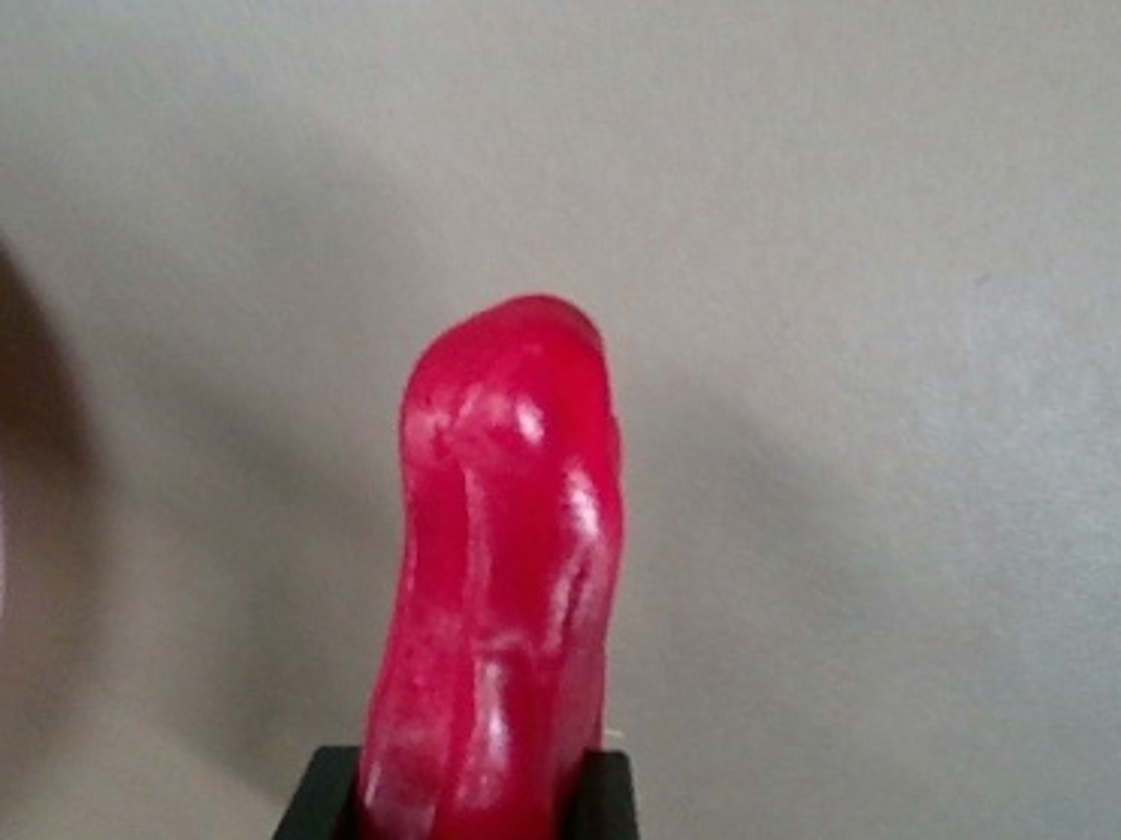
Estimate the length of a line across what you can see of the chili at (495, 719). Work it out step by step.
Physical size ≈ 2.9 cm
Endpoints: (369, 706), (601, 731)
Size in pixels = √((601 - 369)² + (731 - 706)²) = 233 px
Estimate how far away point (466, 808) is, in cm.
13.6
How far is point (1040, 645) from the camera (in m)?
0.239
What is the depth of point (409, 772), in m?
0.138
